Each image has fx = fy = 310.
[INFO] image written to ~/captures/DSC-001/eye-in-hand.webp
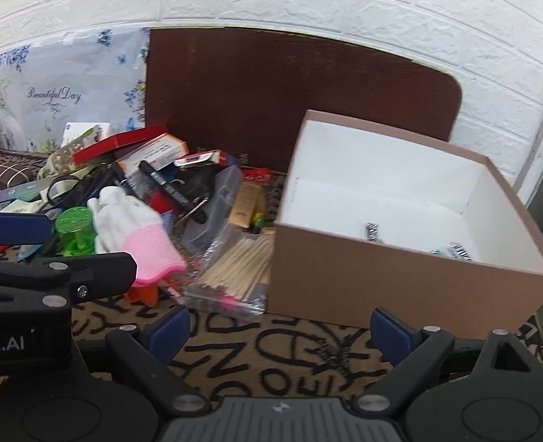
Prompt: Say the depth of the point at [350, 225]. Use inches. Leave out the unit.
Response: 16.5

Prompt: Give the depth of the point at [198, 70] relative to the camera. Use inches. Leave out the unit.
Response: 16.9

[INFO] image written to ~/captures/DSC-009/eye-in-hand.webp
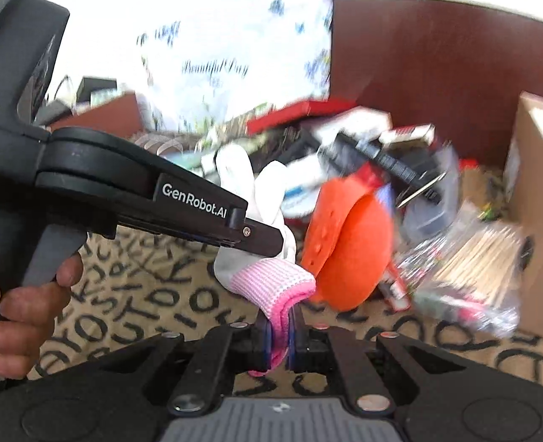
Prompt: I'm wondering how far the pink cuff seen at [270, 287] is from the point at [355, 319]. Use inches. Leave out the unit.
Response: 4.6

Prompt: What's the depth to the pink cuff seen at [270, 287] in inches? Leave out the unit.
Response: 4.9

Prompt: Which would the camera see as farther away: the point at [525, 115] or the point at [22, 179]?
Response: point at [525, 115]

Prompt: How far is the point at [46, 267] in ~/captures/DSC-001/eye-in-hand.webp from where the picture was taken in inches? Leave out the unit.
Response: 3.5

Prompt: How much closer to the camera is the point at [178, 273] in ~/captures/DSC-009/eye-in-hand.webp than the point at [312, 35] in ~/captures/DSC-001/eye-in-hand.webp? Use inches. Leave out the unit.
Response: 4.1

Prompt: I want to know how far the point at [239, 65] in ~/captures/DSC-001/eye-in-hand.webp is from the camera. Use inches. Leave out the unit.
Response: 16.4

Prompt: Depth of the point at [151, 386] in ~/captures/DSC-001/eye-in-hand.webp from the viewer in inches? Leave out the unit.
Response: 2.4

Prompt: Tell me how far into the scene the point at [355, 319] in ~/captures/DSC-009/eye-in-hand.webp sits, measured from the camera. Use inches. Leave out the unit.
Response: 8.4

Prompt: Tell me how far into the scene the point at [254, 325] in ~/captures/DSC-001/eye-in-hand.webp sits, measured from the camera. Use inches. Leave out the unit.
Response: 11.5

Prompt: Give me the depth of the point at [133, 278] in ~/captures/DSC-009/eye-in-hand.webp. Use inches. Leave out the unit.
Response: 10.7

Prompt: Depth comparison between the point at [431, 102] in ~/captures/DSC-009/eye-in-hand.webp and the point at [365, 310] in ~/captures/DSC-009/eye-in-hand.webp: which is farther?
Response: point at [431, 102] in ~/captures/DSC-009/eye-in-hand.webp

